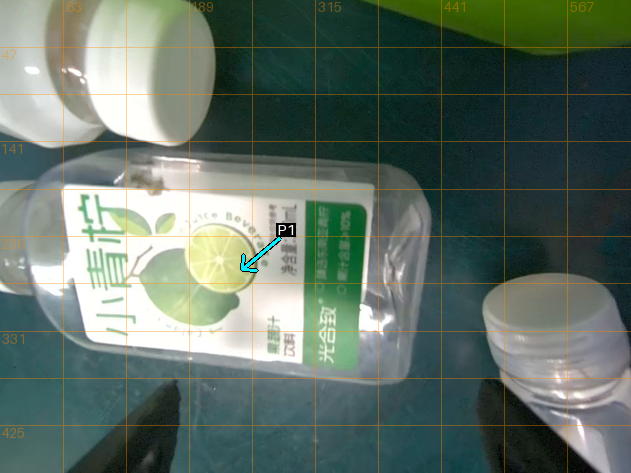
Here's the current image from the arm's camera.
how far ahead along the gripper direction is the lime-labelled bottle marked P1 About 2.8 cm
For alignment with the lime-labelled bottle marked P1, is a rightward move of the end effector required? Nope
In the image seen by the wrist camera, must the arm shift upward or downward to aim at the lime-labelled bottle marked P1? Up
